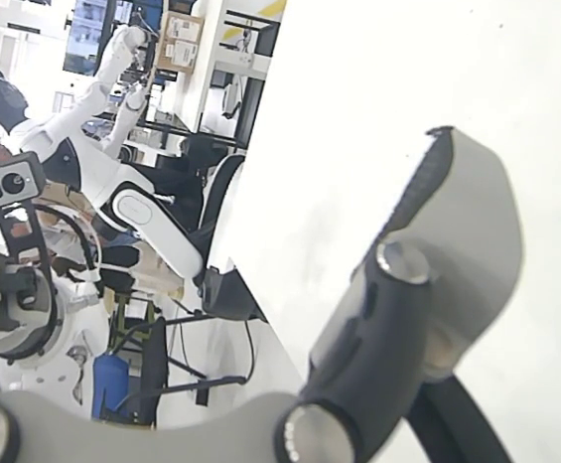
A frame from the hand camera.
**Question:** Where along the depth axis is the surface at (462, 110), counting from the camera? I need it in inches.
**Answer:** 10.8 in

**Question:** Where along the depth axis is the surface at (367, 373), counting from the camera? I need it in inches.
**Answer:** 3.0 in

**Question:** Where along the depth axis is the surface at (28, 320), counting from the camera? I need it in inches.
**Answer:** 11.5 in

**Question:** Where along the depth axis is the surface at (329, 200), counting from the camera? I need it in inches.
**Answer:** 16.4 in

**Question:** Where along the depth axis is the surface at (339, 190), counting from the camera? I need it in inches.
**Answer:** 15.8 in

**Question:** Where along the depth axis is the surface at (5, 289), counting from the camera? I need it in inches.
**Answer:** 10.6 in

